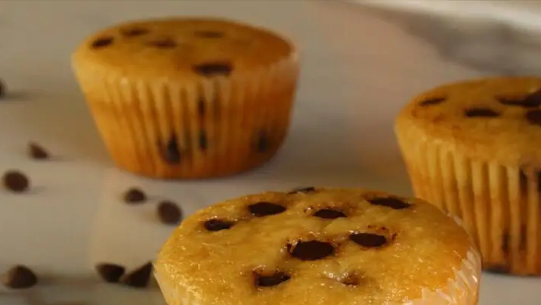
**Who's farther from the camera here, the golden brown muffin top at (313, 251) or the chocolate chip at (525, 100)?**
the chocolate chip

